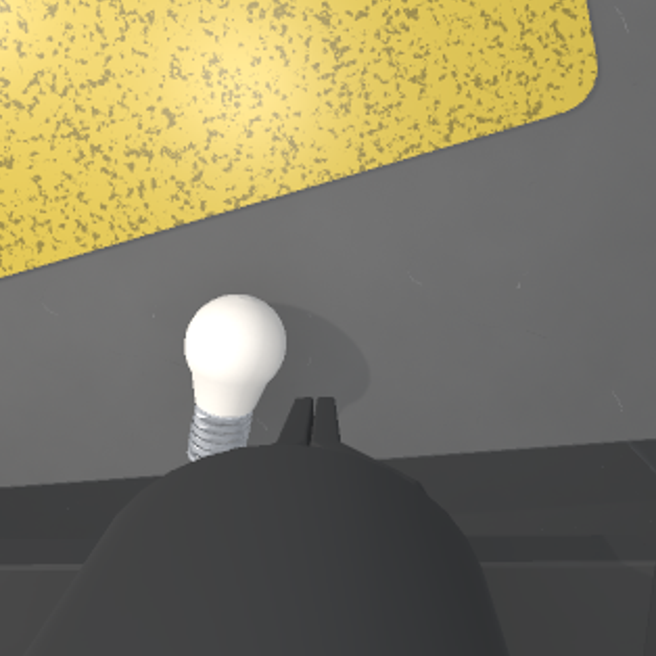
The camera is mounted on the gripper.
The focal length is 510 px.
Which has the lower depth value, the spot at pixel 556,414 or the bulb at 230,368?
bulb at 230,368
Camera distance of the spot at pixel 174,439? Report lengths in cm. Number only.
26.6
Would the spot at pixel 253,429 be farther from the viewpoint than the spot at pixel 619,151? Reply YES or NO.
YES
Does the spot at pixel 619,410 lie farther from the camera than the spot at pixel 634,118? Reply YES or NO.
YES
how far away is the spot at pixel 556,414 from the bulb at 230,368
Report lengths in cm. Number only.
15.8
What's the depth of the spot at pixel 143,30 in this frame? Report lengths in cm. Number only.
20.2
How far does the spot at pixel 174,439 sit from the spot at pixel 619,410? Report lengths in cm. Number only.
21.7
